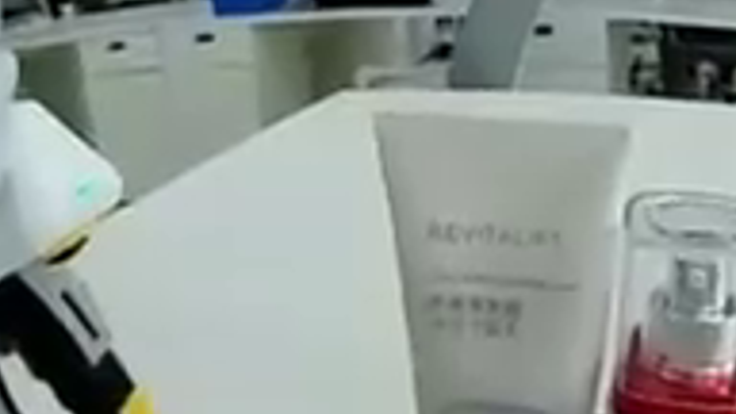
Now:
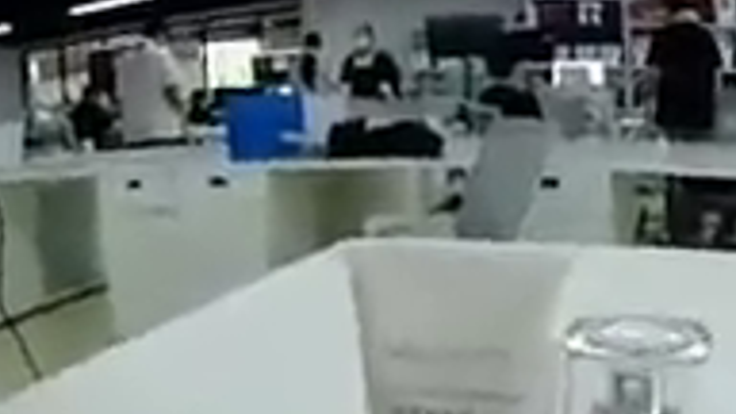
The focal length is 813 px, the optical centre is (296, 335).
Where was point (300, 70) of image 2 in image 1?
out of view
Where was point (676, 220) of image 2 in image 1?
[671, 69]
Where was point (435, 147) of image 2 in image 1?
out of view
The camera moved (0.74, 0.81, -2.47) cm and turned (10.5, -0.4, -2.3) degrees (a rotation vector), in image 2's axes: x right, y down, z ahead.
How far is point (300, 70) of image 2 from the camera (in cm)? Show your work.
In image 1: out of view, so can't triangulate
Depth by eye ≈ 498.0 cm
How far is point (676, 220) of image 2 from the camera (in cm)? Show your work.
In image 1: (671, 69)
Lens distortion: too large to triangulate
Depth by eye ≈ 300.8 cm
